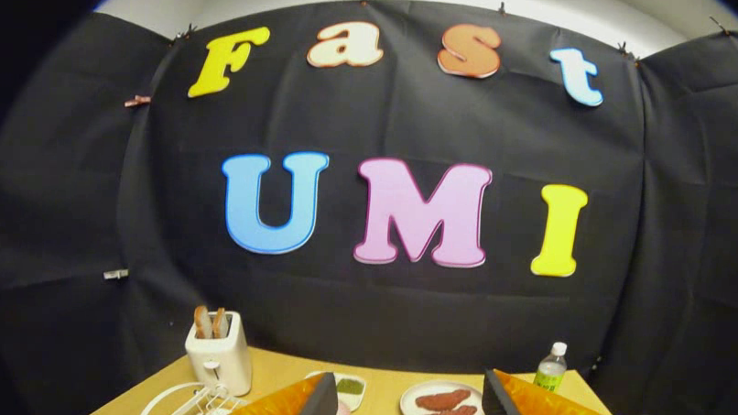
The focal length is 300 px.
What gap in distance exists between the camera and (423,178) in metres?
0.766

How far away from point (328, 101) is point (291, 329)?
0.743 m

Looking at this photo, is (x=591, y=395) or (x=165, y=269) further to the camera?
(x=165, y=269)

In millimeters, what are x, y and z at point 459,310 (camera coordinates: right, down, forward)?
(239, 313, 734)

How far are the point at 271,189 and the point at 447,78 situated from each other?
60.1 centimetres

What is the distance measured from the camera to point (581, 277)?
0.717 meters

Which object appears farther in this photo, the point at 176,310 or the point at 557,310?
the point at 176,310

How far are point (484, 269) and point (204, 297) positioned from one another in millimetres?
859

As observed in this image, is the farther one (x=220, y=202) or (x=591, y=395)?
(x=220, y=202)

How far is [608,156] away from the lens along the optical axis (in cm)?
72.6

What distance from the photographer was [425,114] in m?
0.771

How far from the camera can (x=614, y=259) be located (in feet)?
2.331

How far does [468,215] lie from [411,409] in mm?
561

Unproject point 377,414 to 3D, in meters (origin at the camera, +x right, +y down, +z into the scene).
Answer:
(-0.001, 0.489, 0.486)

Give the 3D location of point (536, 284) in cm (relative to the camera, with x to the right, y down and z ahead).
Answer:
(46.8, 23.8, 72.4)

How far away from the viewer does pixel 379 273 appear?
29.90 inches

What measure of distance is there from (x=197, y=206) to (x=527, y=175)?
3.180 ft

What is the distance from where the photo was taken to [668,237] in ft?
1.941

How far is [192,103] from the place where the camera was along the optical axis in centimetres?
84.6

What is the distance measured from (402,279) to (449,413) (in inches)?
15.81

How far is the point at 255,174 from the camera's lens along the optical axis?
2.633ft
